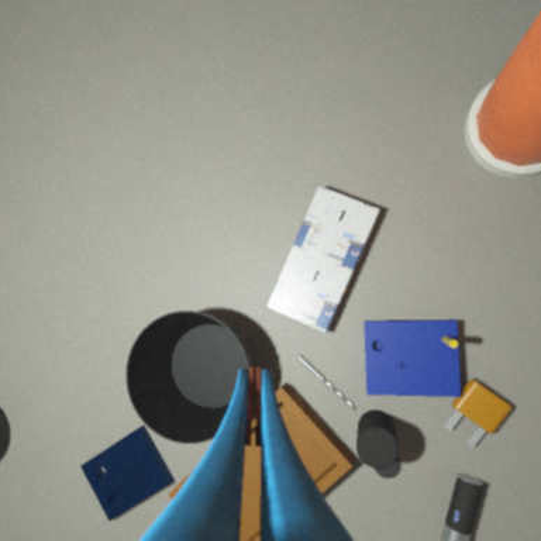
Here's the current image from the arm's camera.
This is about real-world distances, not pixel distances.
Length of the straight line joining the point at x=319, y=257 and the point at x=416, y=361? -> 12.4cm
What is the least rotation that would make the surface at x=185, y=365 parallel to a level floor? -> 0 degrees
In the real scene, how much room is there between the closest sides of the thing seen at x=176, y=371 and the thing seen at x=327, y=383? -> 4.3cm
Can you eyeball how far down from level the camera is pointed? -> 78 degrees
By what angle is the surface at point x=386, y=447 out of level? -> 0 degrees
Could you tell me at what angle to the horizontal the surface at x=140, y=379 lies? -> 80 degrees
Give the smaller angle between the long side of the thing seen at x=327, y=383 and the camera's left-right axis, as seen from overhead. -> 42 degrees
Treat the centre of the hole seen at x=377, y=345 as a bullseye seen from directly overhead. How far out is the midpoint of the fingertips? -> 4.6cm
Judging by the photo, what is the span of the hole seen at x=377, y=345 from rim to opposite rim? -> 1.0cm
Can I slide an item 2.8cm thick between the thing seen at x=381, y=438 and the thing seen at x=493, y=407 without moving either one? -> Yes
